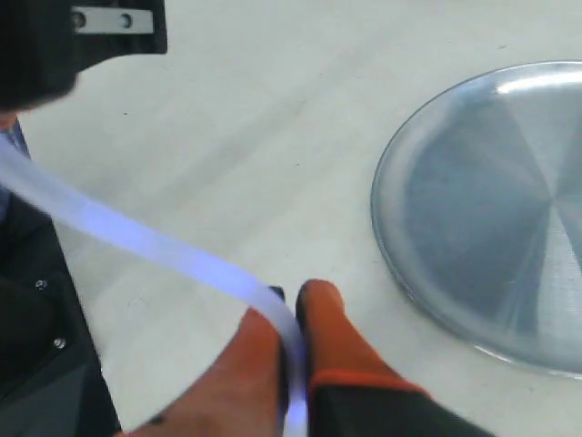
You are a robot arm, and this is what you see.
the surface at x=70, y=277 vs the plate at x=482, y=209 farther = surface at x=70, y=277
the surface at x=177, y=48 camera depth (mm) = 608
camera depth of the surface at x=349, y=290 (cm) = 34.6
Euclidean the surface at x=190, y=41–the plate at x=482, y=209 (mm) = 444
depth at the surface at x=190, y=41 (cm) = 60.7
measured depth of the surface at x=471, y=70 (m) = 0.423
